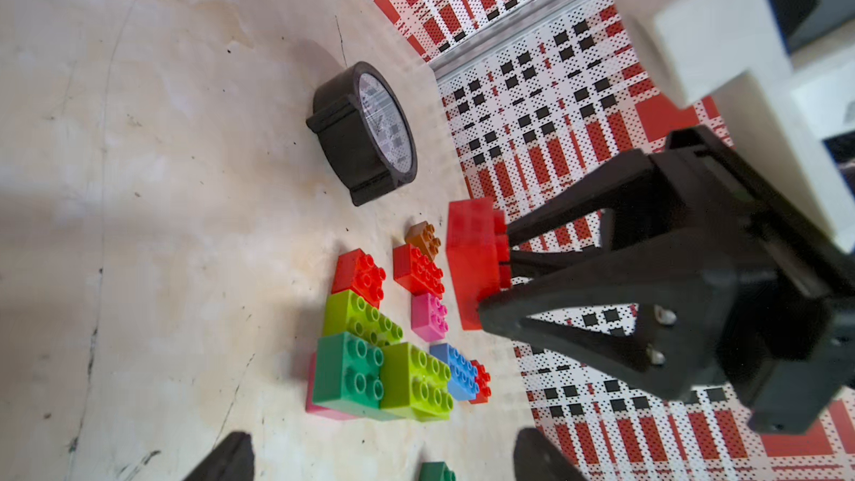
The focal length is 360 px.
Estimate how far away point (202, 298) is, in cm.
16.7
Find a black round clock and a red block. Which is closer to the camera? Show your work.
Black round clock: pixel (357, 120), depth ~ 27.4 cm
Red block: pixel (417, 275), depth ~ 33.2 cm
Comparison: 27.4 < 33.2
Closer to the camera: black round clock
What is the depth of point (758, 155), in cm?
11.5
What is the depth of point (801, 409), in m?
0.115
